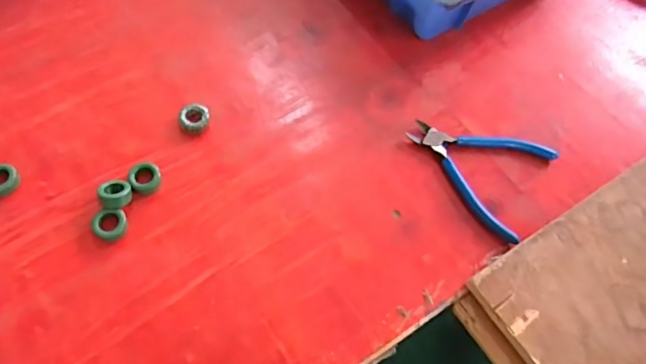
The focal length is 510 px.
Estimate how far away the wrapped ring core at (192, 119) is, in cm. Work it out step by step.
Edges: (194, 103), (194, 135)
Real size across the line of sight ≈ 3.4 cm
Size in the image = 135 - 103 = 32 px
Depth = focal length × real size / size in the image = 510 × 3.4 / 32 = 54.2 cm
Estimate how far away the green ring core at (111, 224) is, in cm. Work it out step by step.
Edges: (90, 225), (128, 225)
Real size across the line of sight ≈ 3.5 cm
Size in the image = 128 - 90 = 38 px
Depth = focal length × real size / size in the image = 510 × 3.5 / 38 = 47.0 cm
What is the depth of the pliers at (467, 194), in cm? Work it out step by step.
Edges: (417, 121), (517, 244)
Real size across the line of sight ≈ 16.4 cm
Size in the image = √((517 - 417)² + (244 - 121)²) = 159 px
Depth = focal length × real size / size in the image = 510 × 16.4 / 159 = 52.6 cm
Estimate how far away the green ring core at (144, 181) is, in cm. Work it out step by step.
Edges: (127, 178), (161, 178)
Real size across the line of sight ≈ 3.4 cm
Size in the image = 161 - 127 = 34 px
Depth = focal length × real size / size in the image = 510 × 3.4 / 34 = 51.0 cm
